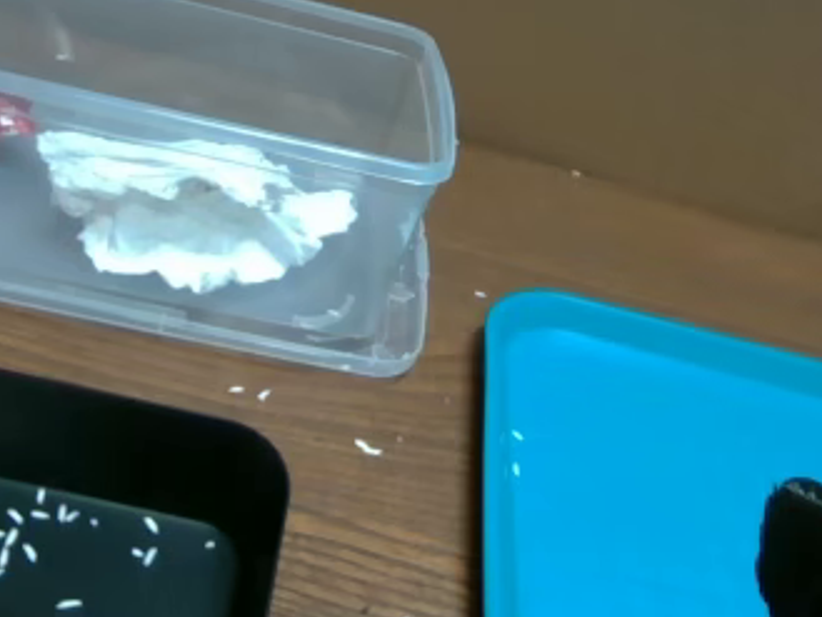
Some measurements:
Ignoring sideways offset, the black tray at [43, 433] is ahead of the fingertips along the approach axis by 14 cm.
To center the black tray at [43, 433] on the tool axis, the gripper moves 11 cm to the left and 10 cm down.
